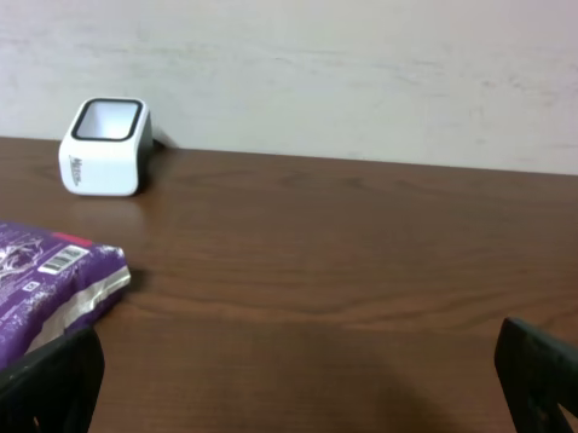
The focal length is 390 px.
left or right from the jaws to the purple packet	left
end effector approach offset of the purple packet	5.5 inches
